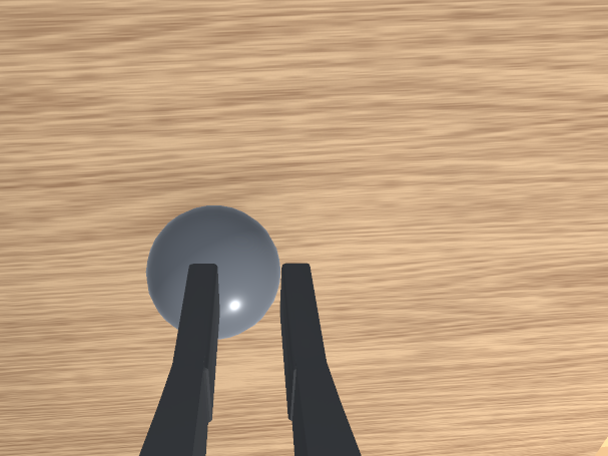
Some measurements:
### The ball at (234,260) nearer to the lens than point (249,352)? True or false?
True

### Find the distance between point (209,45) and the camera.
Approximately 17.6 cm.

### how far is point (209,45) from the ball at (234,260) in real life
About 8.1 cm.

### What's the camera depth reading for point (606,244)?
Roughly 25.7 cm from the viewpoint.

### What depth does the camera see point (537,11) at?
Maybe 18.5 cm.

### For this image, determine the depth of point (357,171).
21.5 cm, roughly.

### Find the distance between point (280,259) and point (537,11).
14.9 cm or so.

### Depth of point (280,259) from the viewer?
I'd estimate 23.9 cm.

